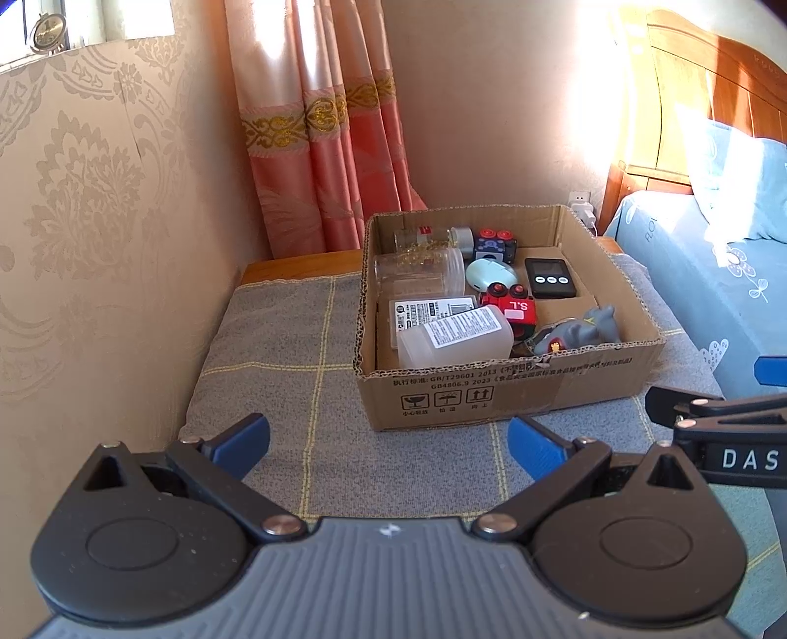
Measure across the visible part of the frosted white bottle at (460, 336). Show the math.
True size ≈ 8.8 cm
Edges: (398, 345), (511, 330)
Apparent size = √((511 − 398)² + (345 − 330)²) = 114 px
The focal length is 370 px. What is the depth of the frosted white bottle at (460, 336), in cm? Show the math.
Depth = focal length × true size / apparent size = 370 × 8.8 / 114 = 28.6 cm
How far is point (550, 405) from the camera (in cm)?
28.5
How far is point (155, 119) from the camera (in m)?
0.282
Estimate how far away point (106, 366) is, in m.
0.238
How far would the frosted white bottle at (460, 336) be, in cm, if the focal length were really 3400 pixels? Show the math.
Depth = focal length × true size / apparent size = 3400 × 8.8 / 114 = 262.5 cm
